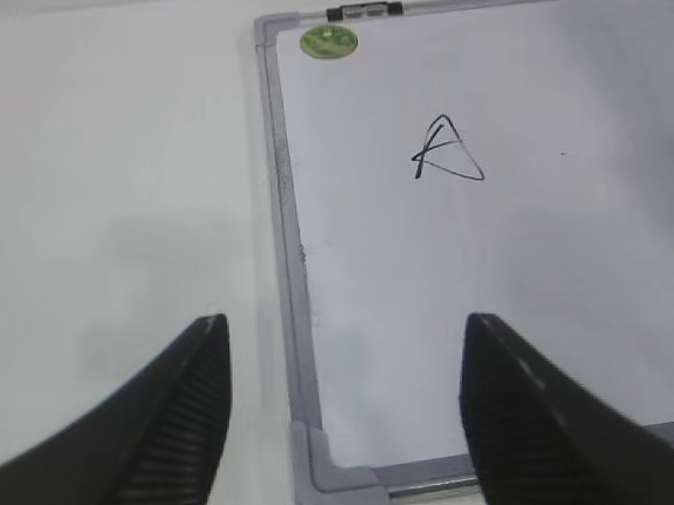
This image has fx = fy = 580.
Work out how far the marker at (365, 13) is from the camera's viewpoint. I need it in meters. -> 0.460 meters.
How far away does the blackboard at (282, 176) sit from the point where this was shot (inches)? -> 14.5 inches.
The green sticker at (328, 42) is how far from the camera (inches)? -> 17.4 inches.
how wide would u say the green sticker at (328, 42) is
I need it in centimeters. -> 4.4 centimeters.
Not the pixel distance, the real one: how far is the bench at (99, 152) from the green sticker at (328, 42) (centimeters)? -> 18.4 centimeters.
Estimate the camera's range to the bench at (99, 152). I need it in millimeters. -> 389 millimeters.
